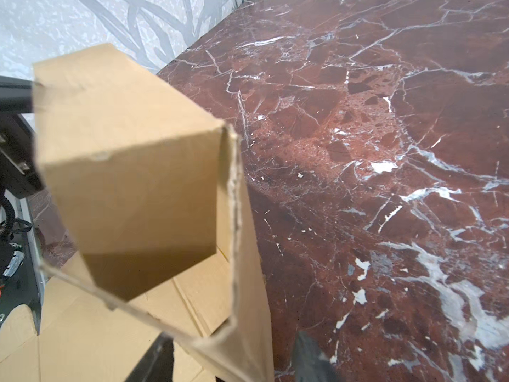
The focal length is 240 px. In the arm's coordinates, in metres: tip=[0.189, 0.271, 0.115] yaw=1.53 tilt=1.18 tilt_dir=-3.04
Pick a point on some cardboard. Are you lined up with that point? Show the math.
Cardboard: pixel (60, 372)
Spot straight below the gripper: (278, 375)
Offset right in the picture ~ -0.197 m
Offset up in the picture ~ 0.010 m
Picture right, in the arm's axes = (cos(yaw), sin(yaw)) = (cos(1.53), sin(1.53)) = (0.041, 0.999)
Picture up, in the arm's axes = (-sin(yaw), cos(yaw)) = (-0.999, 0.041)
Move = offset right * picture right + offset up * picture up = -0.197 * (0.041, 0.999) + 0.010 * (-0.999, 0.041) = (-0.018, -0.196) m
Goal = tip + move = (0.189, 0.271) + (-0.018, -0.196) = (0.171, 0.075) m
Length of the move = sqrt((-0.018)**2 + (-0.196)**2) = 0.197 m
Lined up (within 0.02 m)? 0.197 >= 0.02, so no
